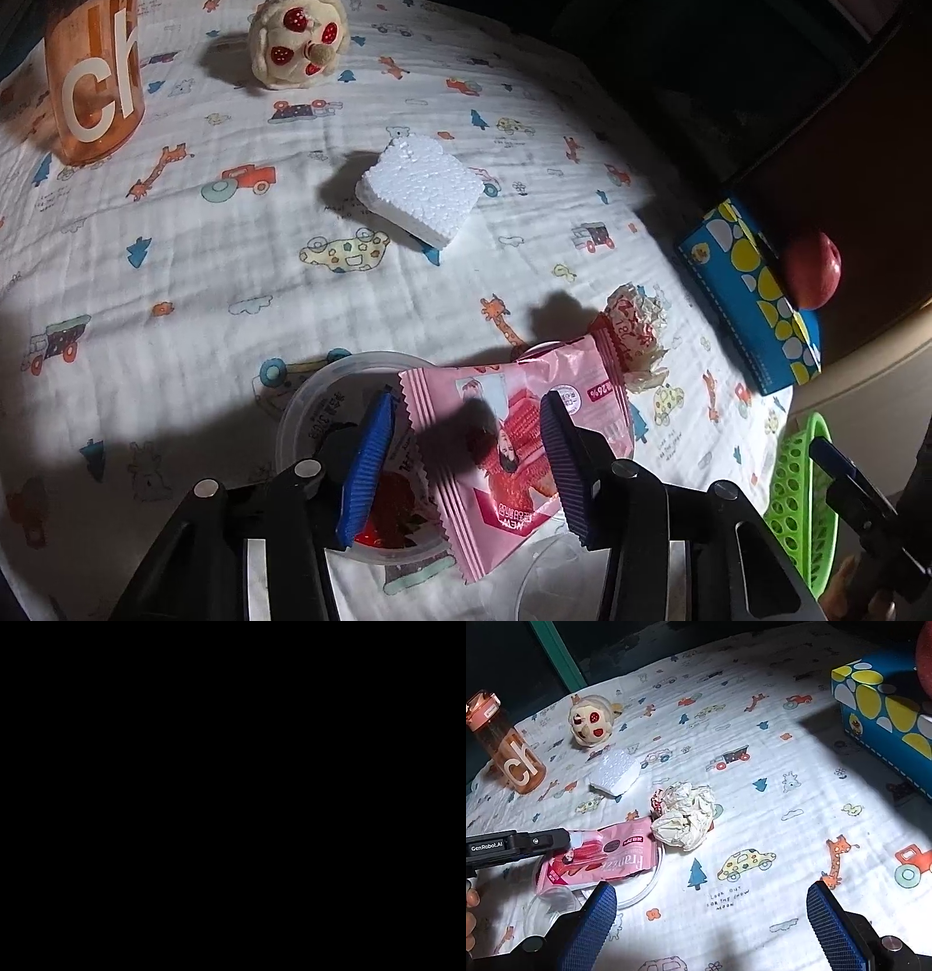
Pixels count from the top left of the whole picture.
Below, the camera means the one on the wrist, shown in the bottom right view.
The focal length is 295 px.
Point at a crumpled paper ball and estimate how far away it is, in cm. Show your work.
Pixel: (686, 812)
Endpoints: (660, 808), (712, 823)
Span in the image = √((712 - 660)² + (823 - 808)²) = 54 px
Physical span ≈ 4.8 cm
Depth = focal length · physical span / span in the image = 295 · 4.8 / 54 = 26.2 cm
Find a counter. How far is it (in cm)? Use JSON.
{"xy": [758, 789], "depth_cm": 29.8}
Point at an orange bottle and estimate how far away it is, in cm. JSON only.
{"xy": [512, 749], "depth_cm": 42.6}
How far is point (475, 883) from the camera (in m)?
0.359
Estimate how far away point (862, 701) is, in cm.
23.3
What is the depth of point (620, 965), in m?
0.214
